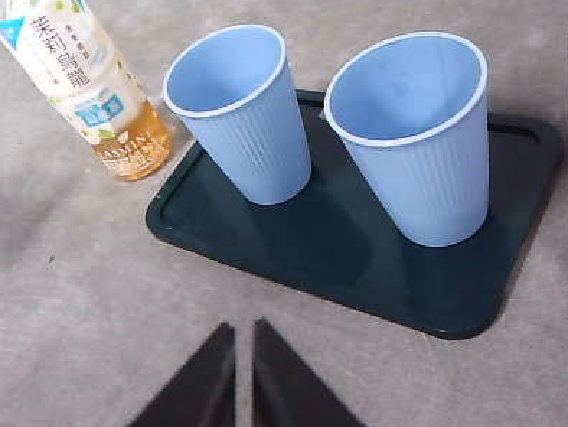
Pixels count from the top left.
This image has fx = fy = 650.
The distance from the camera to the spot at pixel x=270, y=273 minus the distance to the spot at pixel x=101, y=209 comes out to -10.2 cm.
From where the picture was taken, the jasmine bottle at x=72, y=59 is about 44.3 cm away.
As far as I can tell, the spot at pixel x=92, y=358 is 43.9 cm from the camera.
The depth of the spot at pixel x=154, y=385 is 41.0 cm.
